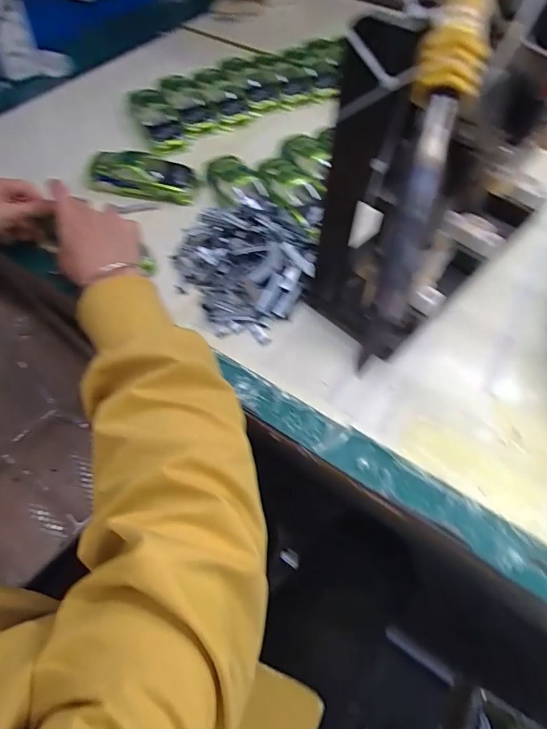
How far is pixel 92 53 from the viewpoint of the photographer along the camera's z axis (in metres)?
0.727

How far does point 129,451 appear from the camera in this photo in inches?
10.21

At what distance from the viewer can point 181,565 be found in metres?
0.196

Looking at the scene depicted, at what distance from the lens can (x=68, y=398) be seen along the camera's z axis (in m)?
0.599

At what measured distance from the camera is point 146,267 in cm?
42.2

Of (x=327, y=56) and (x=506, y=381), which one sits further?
(x=327, y=56)

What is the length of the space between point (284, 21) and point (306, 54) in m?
0.371

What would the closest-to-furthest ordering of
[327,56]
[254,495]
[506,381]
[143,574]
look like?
[143,574] → [254,495] → [506,381] → [327,56]

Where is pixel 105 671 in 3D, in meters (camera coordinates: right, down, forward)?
(-0.065, 0.120, 0.163)

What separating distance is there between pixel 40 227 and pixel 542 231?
21.86 inches

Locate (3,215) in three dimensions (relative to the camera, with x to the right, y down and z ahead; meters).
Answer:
(-0.257, -0.142, 0.400)

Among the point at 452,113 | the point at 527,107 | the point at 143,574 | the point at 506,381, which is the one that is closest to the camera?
the point at 143,574

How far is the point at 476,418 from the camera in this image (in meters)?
0.355

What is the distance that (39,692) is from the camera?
0.541 ft

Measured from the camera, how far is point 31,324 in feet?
2.107

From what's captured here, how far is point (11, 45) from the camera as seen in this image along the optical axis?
59.6 cm

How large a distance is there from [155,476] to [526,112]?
37.2 cm

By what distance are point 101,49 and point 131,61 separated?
0.158 meters

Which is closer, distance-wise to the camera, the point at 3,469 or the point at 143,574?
the point at 143,574

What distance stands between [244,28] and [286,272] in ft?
2.502

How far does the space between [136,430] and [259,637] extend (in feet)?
0.469

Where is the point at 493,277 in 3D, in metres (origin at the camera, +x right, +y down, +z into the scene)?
(0.233, -0.092, 0.442)

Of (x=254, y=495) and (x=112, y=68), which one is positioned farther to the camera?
(x=112, y=68)
